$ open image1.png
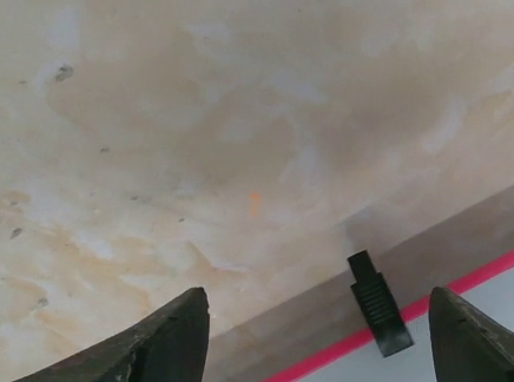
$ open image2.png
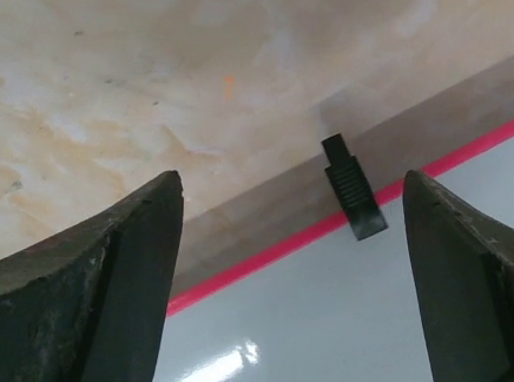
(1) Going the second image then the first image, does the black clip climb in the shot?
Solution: No
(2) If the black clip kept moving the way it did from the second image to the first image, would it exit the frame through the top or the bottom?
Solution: The bottom
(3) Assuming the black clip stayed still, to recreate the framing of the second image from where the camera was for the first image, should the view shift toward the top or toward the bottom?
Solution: Toward the bottom
